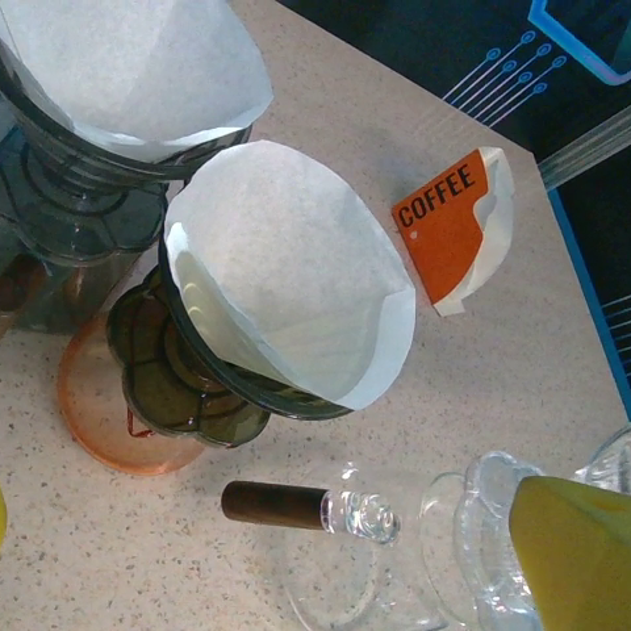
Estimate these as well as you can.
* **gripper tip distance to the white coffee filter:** 14.8 centimetres
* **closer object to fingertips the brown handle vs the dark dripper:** the dark dripper
